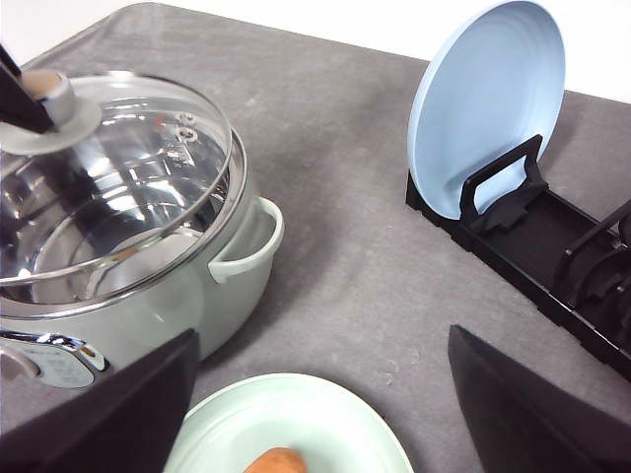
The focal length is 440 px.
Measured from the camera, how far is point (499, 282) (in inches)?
16.88

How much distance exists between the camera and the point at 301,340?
1.324 ft

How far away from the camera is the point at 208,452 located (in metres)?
0.340

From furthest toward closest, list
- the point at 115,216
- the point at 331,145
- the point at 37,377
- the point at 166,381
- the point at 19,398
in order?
1. the point at 331,145
2. the point at 115,216
3. the point at 19,398
4. the point at 37,377
5. the point at 166,381

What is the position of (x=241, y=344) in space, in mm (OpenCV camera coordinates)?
(-75, 99, 405)

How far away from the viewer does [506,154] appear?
0.428 meters

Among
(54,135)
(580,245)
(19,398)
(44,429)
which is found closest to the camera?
(44,429)

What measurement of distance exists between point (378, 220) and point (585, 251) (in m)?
0.201

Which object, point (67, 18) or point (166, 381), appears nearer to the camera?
point (166, 381)

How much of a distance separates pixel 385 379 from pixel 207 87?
0.521 m

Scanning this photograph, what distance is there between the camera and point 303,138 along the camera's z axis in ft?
1.940

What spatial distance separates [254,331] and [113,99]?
9.66 inches

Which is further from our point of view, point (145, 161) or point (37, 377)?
point (145, 161)

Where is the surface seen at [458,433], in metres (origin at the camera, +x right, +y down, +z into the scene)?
(0.104, 0.153, 0.345)

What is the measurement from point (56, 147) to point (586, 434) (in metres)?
0.323

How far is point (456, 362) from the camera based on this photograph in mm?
119

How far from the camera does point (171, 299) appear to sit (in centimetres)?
30.8

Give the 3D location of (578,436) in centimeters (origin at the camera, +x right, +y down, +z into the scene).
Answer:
(4.2, 3.3, 7.4)

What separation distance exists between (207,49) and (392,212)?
48.1 cm

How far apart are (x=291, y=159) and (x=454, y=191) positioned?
0.215 meters

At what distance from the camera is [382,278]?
0.441 m

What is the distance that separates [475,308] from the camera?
412 millimetres

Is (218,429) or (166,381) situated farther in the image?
(218,429)
